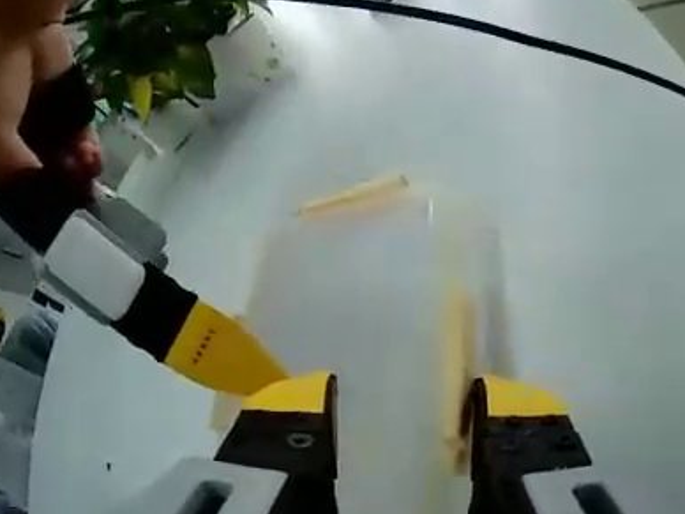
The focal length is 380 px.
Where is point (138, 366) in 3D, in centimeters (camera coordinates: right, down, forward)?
(-24.8, 13.7, 39.0)

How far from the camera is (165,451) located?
29.4cm

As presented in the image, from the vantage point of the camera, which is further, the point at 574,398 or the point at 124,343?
the point at 124,343

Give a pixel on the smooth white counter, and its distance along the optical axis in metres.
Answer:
(624, 246), 0.152 metres

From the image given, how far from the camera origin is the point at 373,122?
1.086 ft

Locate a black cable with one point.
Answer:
[553, 48]

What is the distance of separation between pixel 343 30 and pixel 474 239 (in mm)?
461

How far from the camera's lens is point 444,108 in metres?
0.284

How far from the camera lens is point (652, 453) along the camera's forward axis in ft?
0.340

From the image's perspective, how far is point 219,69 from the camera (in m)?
0.500

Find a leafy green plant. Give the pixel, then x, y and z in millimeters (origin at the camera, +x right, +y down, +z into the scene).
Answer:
(173, 25), at (-253, -306, 412)

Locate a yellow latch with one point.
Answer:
(352, 195)

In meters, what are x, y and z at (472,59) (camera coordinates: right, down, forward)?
(0.116, -0.181, 0.294)

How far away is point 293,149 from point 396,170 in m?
0.156

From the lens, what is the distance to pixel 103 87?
49.0 centimetres

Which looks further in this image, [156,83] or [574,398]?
[156,83]

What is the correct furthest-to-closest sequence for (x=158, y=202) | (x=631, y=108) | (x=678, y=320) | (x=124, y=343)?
(x=158, y=202) → (x=124, y=343) → (x=631, y=108) → (x=678, y=320)

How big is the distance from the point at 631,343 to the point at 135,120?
843 millimetres

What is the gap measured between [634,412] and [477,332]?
93mm

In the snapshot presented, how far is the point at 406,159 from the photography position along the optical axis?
27.9 cm

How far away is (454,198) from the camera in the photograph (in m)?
0.235
